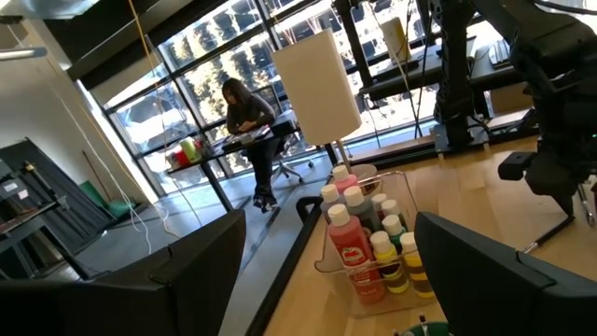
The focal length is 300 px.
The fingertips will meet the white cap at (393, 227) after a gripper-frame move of 130 mm right, 184 mm down and 311 mm forward.
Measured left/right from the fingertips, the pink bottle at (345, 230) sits 53 mm right.
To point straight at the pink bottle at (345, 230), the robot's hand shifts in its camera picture down.
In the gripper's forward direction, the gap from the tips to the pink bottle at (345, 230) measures 285 mm.
